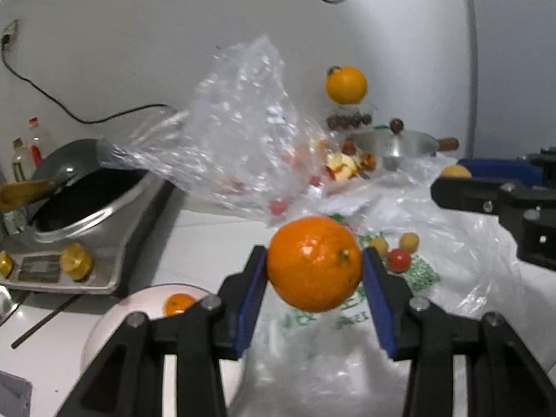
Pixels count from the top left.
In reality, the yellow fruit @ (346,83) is 9.4 centimeters wide.
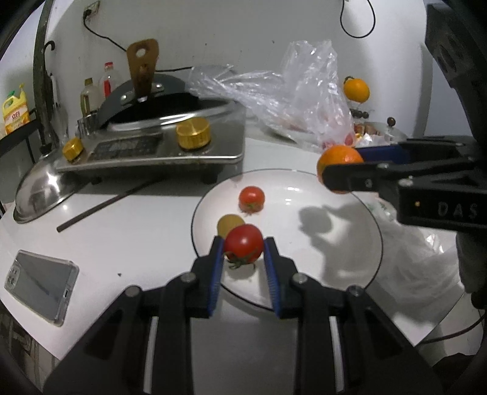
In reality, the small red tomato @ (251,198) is 2.7 centimeters wide.
